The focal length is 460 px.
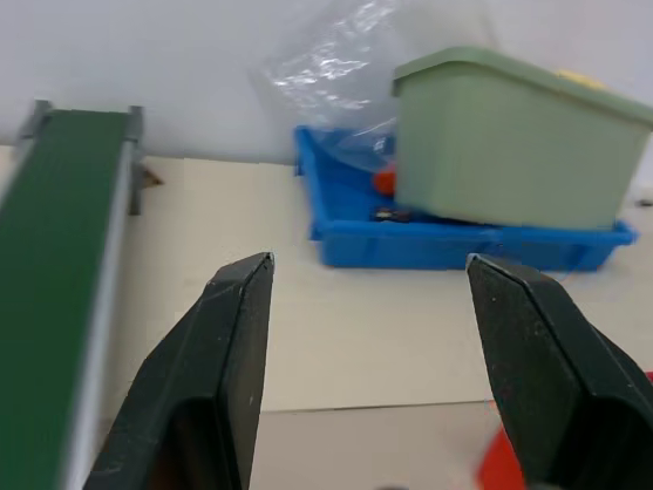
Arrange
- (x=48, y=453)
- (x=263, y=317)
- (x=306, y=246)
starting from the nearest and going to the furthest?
(x=263, y=317), (x=48, y=453), (x=306, y=246)

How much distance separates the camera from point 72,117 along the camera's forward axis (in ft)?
1.663

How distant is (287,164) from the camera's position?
0.620 m

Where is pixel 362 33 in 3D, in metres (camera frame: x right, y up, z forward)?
(0.042, 0.246, 0.531)

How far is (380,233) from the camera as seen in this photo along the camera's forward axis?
436 mm

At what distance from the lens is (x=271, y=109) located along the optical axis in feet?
1.908

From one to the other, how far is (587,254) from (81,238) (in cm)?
49.4

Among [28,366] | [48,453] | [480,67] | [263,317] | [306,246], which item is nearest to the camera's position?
[263,317]

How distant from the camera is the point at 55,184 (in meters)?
0.392

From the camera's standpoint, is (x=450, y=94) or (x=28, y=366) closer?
(x=28, y=366)

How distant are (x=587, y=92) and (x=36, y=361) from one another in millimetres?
507

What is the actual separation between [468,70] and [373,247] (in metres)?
0.184

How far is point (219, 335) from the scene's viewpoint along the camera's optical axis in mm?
67

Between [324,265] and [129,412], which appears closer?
[129,412]

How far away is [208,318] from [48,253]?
0.984 ft

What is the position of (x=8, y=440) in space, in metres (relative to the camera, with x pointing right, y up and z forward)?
(-0.143, -0.088, 0.206)

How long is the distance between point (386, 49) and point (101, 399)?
47.2cm

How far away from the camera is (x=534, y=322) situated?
0.072m

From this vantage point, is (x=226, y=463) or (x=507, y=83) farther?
(x=507, y=83)

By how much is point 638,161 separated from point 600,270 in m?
0.129

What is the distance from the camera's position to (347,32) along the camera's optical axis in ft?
1.740

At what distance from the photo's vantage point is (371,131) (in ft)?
1.798

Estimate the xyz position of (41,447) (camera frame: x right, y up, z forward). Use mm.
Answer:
(-128, -91, 206)
